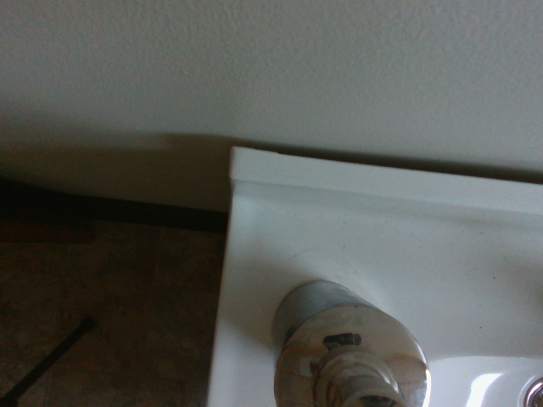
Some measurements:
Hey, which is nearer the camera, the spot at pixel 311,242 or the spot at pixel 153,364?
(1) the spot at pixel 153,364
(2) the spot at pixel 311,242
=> (2) the spot at pixel 311,242
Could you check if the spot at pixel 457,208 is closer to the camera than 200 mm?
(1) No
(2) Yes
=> (1) No
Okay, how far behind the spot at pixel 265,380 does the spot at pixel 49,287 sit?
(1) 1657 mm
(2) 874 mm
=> (2) 874 mm
